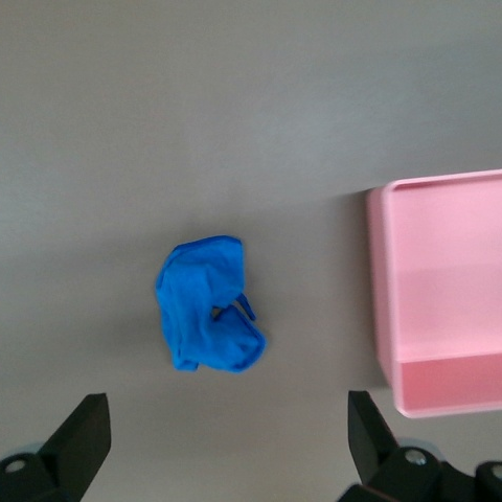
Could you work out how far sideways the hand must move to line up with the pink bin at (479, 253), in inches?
Right 10.9 inches
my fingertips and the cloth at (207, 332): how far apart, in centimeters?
Approximately 29.1 centimeters
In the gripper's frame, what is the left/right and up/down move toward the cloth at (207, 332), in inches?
Left 1.6 inches; down 2.4 inches
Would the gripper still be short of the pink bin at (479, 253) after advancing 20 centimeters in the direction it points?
Yes
